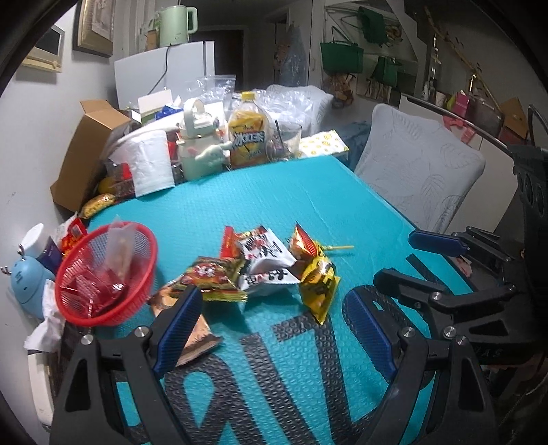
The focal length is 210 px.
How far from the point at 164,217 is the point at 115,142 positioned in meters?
0.26

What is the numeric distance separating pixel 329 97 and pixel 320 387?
746mm

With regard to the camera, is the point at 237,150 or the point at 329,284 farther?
the point at 237,150

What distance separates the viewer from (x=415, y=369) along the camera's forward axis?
4.7 centimetres

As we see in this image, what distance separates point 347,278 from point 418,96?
1.88m

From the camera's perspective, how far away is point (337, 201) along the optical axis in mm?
406

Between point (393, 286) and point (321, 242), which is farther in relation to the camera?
point (321, 242)

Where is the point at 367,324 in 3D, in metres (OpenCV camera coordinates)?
(0.044, 0.043, 0.083)

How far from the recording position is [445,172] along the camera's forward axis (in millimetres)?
463

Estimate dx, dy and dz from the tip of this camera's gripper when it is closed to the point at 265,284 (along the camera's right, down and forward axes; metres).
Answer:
(-0.008, 0.024, 0.099)

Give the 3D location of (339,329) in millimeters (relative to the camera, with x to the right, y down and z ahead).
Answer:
(78, 116, 221)

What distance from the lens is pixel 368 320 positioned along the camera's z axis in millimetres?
84

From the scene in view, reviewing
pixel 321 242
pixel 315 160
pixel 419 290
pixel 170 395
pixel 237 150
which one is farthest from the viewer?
pixel 315 160

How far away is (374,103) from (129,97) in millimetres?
2344

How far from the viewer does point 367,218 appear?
1.214 feet

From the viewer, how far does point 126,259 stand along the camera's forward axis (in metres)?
0.24

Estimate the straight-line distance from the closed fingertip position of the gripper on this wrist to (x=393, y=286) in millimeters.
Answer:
80

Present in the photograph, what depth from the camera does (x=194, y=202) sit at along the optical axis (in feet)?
1.24

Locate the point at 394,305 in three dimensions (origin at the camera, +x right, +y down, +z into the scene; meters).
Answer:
(0.166, 0.100, 0.240)

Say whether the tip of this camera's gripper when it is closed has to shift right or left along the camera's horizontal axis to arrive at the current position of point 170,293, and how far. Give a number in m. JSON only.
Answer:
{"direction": "left", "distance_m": 0.108}

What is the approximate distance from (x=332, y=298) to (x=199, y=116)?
417 millimetres

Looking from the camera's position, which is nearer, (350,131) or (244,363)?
(244,363)

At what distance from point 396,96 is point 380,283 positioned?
2.91m

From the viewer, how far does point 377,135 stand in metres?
0.63

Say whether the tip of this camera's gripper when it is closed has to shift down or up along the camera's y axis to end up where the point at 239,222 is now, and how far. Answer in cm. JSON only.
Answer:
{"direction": "up", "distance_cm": 5.1}

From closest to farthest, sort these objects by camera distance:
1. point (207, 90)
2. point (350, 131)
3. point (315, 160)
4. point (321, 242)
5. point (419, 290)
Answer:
point (419, 290), point (321, 242), point (315, 160), point (207, 90), point (350, 131)

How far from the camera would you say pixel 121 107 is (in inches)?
26.75
